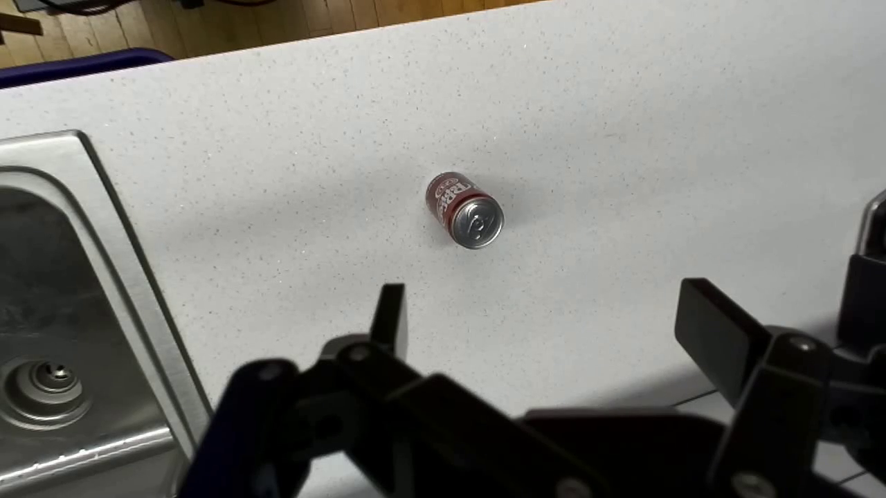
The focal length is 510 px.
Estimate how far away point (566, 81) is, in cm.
57.0
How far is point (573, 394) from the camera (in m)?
0.758
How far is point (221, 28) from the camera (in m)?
1.343
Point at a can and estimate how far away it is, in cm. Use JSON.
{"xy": [466, 209], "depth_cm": 48.4}
